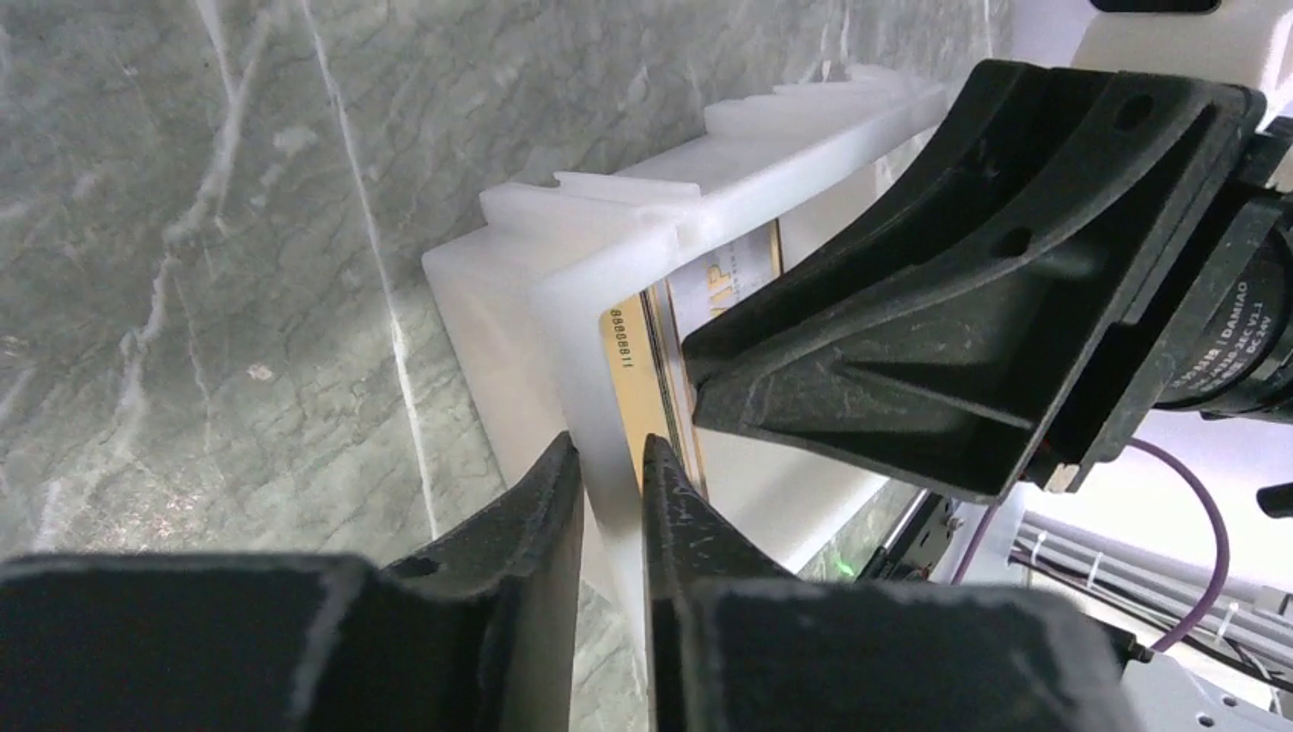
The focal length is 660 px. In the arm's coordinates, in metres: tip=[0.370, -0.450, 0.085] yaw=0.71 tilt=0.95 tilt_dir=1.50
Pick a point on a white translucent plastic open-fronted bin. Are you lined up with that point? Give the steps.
White translucent plastic open-fronted bin: at (531, 385)
Going straight down, the gripper lands at: (523, 407)
Error right in the picture: about -0.002 m
Error up in the picture: about 0.008 m
Picture right, in the arm's axes = (cos(yaw), sin(yaw)) = (cos(0.71), sin(0.71)) = (0.758, 0.652)
Picture up, in the arm's axes = (-sin(yaw), cos(yaw)) = (-0.652, 0.758)
Move = error right * picture right + error up * picture up = -0.002 * (0.758, 0.652) + 0.008 * (-0.652, 0.758) = (-0.007, 0.005) m
Target = tip + move = (0.370, -0.450) + (-0.007, 0.005) = (0.363, -0.445) m
Length of the move = sqrt((-0.007)^2 + 0.005^2) = 0.009 m
Lined up (within 0.02 m)? 0.009 < 0.02, so yes
